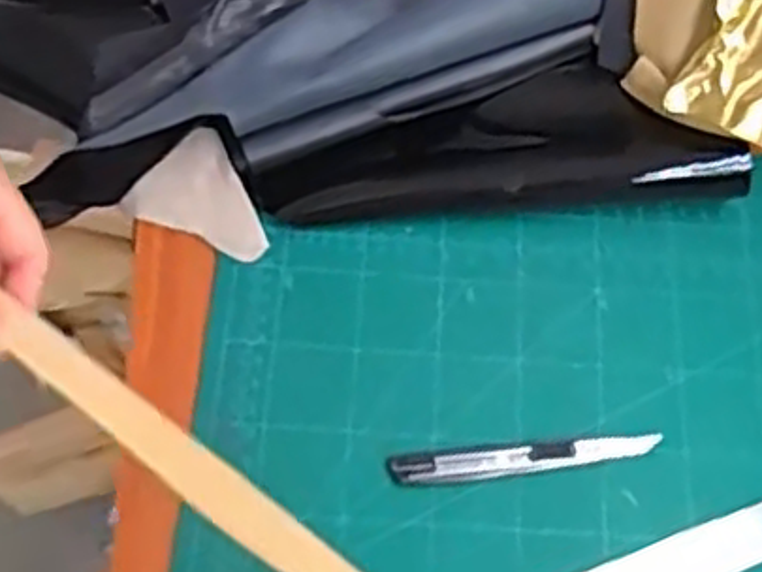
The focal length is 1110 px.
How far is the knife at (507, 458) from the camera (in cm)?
64.8
